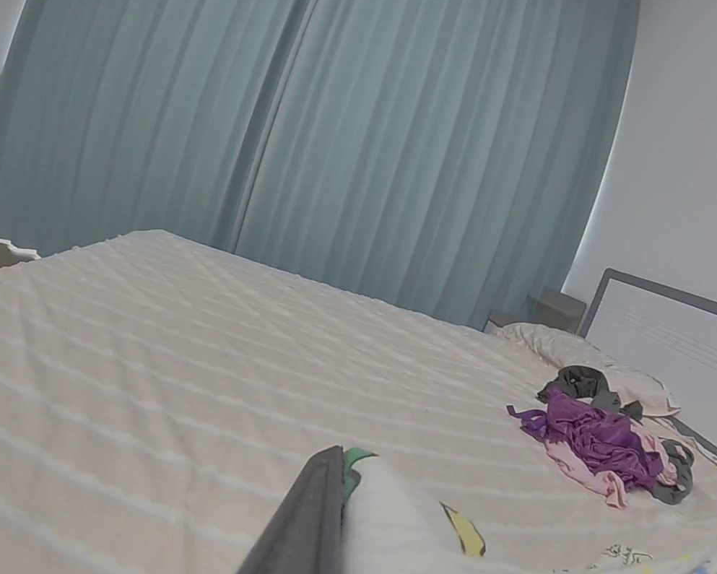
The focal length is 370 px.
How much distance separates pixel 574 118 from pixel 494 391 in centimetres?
159.8

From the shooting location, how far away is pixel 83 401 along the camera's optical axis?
395 millimetres

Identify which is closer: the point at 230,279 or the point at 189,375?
the point at 189,375

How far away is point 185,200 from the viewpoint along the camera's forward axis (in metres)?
1.590

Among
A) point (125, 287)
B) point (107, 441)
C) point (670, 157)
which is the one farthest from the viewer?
point (670, 157)

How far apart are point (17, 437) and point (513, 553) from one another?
22.91 inches

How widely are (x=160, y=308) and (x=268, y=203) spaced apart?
1001mm

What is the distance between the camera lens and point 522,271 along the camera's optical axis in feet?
6.362

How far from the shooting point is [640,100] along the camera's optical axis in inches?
61.72

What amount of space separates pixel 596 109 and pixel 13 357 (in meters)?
2.442

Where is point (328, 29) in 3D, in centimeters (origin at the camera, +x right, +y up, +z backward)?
(-13.1, 117.0, -147.4)

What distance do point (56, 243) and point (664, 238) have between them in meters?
2.854

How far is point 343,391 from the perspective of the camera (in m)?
0.689

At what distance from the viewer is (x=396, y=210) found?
1707mm

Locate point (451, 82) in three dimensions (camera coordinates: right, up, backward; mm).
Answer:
(446, 955, -1590)

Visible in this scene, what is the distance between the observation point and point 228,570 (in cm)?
27.3

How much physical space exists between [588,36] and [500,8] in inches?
21.79

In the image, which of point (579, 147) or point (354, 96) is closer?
point (354, 96)

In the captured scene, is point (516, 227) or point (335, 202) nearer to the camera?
point (335, 202)

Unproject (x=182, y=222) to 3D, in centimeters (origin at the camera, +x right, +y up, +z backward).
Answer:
(-81.6, 29.5, -161.3)

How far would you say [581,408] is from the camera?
0.739 m

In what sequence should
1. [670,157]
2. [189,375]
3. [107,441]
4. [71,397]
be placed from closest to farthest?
[107,441] < [71,397] < [189,375] < [670,157]

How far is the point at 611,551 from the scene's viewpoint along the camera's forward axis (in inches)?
16.62
